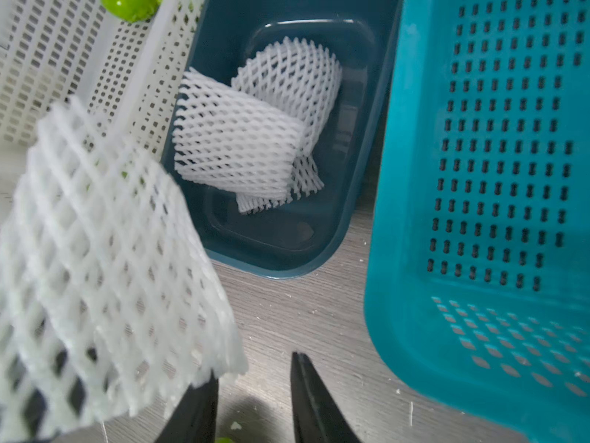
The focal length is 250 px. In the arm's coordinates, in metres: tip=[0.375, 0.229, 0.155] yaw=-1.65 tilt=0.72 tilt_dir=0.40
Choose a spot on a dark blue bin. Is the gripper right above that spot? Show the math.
Dark blue bin: pixel (279, 242)
Where the gripper would land: (320, 310)
Offset right in the image ≈ -0.037 m
Offset up in the image ≈ 0.057 m
Image right, in the arm's axes = (cos(yaw), sin(yaw)) = (cos(-1.65), sin(-1.65)) = (-0.079, -0.997)
Image up, in the arm's axes = (-sin(yaw), cos(yaw)) = (0.997, -0.079)
Move = offset right × image right + offset up × image up = -0.037 × (-0.079, -0.997) + 0.057 × (0.997, -0.079) = (0.060, 0.032) m
Target = tip + move = (0.375, 0.229) + (0.060, 0.032) = (0.435, 0.261) m
Length of the move = √(0.060² + 0.032²) = 0.068 m
Lined up (within 0.02 m)? 0.068 ≥ 0.02, so no
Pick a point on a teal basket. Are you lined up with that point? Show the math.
Teal basket: pixel (495, 303)
Where the gripper would land: (320, 310)
Offset right in the image ≈ 0.120 m
Offset up in the image ≈ 0.014 m
Image right, in the arm's axes = (cos(yaw), sin(yaw)) = (cos(-1.65), sin(-1.65)) = (-0.079, -0.997)
Image up, in the arm's axes = (-sin(yaw), cos(yaw)) = (0.997, -0.079)
Move = offset right × image right + offset up × image up = 0.120 × (-0.079, -0.997) + 0.014 × (0.997, -0.079) = (0.004, -0.121) m
Target = tip + move = (0.375, 0.229) + (0.004, -0.121) = (0.379, 0.108) m
Length of the move = √(0.004² + (-0.121)²) = 0.121 m
Lined up (within 0.02 m)? 0.121 ≥ 0.02, so no
